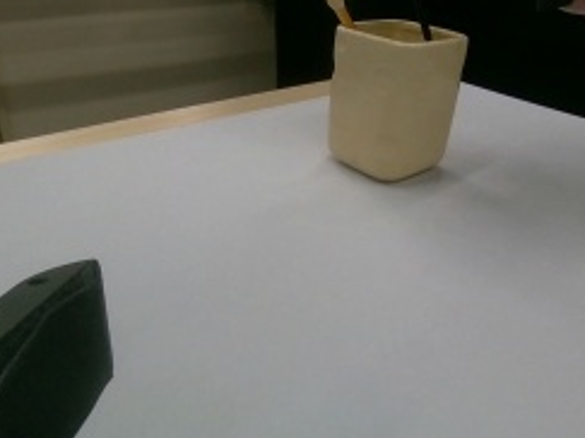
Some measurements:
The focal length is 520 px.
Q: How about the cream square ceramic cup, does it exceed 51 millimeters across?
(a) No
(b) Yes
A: (b)
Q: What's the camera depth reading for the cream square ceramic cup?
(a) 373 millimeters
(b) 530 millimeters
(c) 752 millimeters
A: (a)
